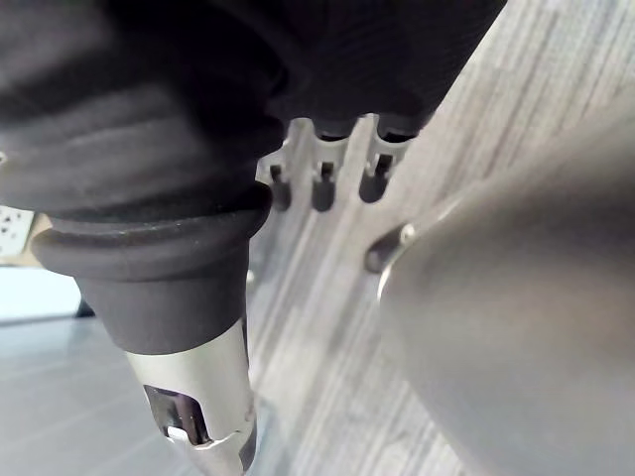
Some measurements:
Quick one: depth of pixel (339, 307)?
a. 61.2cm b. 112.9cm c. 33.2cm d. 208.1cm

a. 61.2cm

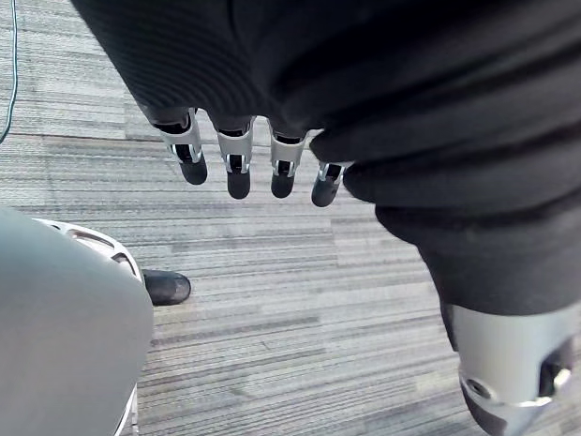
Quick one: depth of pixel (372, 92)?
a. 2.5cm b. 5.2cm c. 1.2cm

b. 5.2cm

